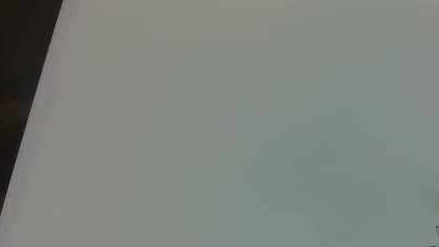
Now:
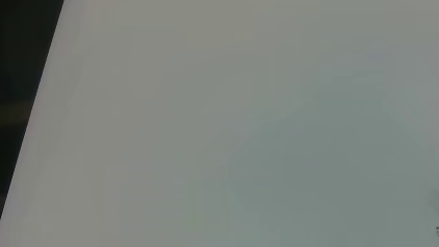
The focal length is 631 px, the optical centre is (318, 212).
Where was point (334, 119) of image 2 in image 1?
[334, 118]
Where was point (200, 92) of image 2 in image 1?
[199, 91]
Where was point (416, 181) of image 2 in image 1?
[416, 181]
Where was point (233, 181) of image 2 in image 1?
[233, 180]
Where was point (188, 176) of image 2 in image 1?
[188, 175]
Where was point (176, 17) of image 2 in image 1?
[175, 15]
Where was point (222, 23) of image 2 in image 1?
[221, 22]
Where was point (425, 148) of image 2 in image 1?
[425, 147]
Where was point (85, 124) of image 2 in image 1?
[85, 123]
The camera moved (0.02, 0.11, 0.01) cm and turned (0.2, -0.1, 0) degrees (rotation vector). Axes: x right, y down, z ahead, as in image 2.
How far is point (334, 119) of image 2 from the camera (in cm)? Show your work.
In image 1: (334, 118)
Lens distortion: small
Without the rotation = (334, 118) rotated by (-0.2, 0.1, 0) degrees = (335, 120)
Disparity in x = 335 − 334 = 1 px, too small to triangulate
Depth by eye ≈ 44.9 cm
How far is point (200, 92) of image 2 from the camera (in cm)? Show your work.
In image 1: (199, 91)
Lens distortion: small
Without the rotation = (199, 91) rotated by (-0.2, 0.1, 0) degrees = (200, 93)
Disparity in y = 93 − 92 = 1 px, too small to triangulate
Depth by eye ≈ 47.9 cm
